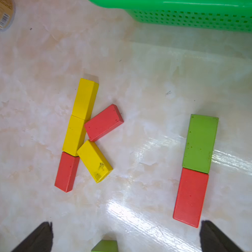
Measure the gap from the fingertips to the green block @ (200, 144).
5.5 inches.
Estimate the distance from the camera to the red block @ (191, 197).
7.8 inches.
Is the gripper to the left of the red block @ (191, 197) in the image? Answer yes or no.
Yes.
